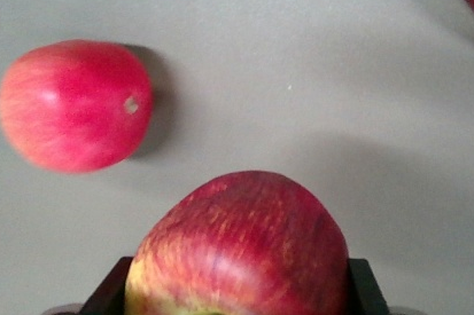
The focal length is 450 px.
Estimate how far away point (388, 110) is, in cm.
25.0
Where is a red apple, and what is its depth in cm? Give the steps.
Pixel: (75, 97)
Endpoints: (74, 40), (74, 172)
Apparent size = 172 - 40 = 132 px
Real size ~ 6.9 cm
Distance from the camera = focal length * real size / apparent size = 450 * 6.9 / 132 = 23.5 cm
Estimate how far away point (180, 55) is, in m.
0.27
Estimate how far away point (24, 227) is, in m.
0.32
